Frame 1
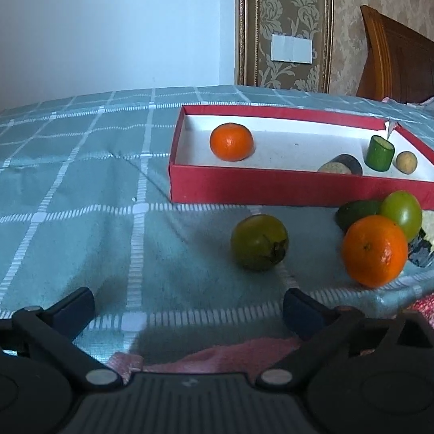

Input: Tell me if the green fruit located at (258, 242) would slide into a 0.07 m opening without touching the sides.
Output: Yes.
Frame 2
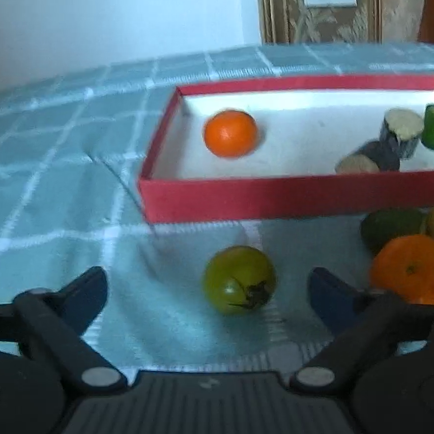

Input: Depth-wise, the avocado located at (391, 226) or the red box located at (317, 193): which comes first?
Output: The avocado.
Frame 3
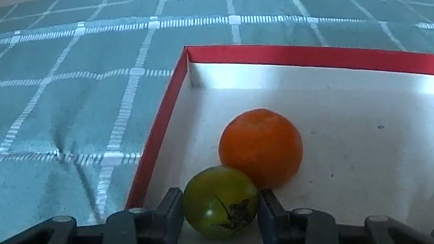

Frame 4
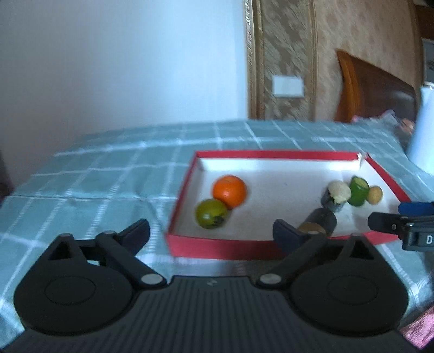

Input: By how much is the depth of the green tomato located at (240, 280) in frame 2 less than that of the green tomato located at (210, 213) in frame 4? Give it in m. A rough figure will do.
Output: 0.05 m.
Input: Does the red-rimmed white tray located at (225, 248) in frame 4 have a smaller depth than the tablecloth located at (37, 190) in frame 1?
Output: Yes.
